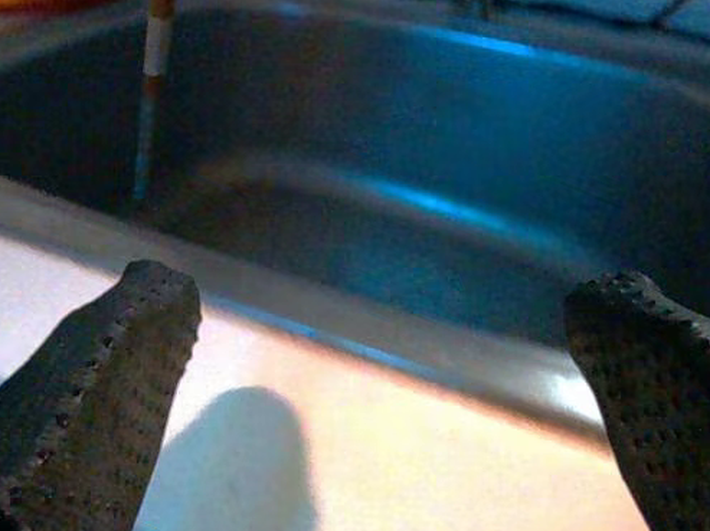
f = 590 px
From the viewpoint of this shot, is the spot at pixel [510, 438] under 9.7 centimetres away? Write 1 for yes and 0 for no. 0
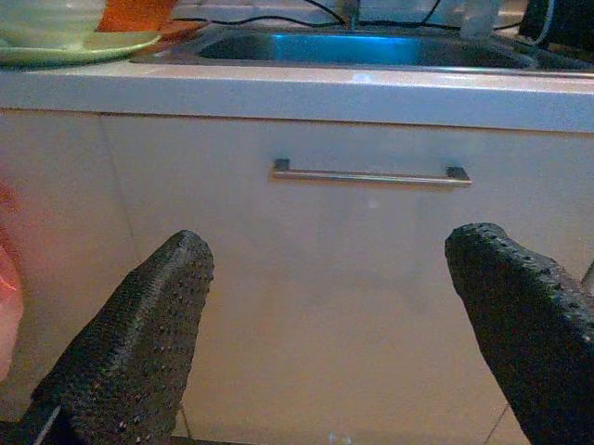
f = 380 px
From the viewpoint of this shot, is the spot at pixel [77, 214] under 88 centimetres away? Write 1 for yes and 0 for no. 1
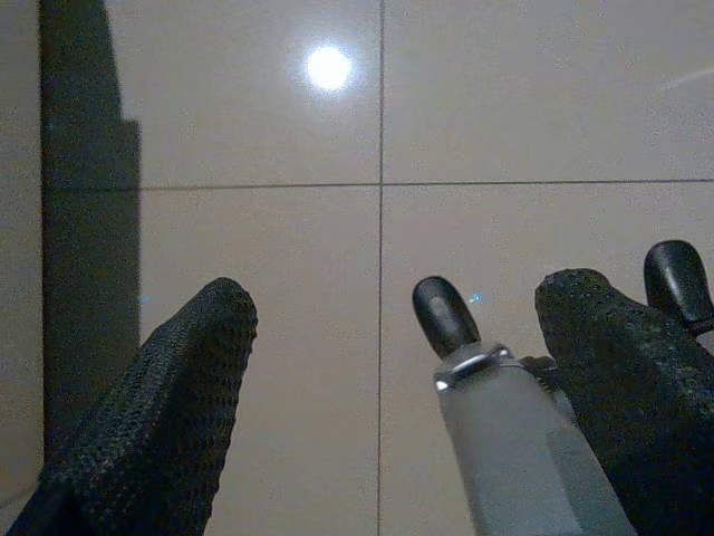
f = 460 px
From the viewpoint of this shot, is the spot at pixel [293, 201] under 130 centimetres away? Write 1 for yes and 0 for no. 1
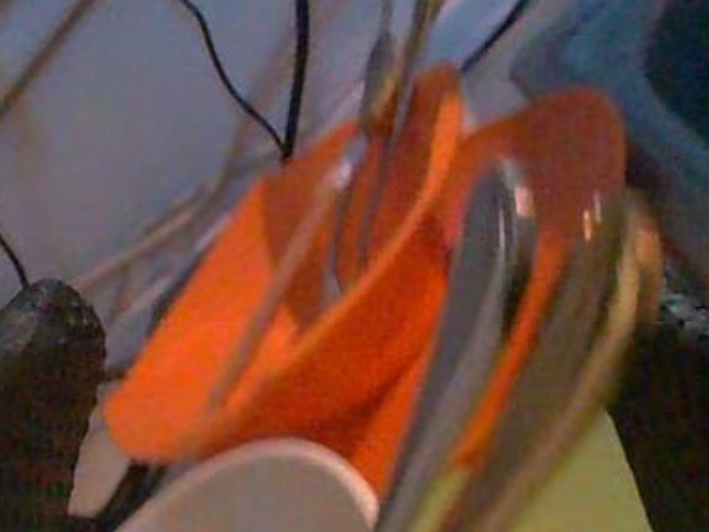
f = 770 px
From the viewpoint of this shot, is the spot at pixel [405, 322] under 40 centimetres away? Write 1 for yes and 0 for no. 1
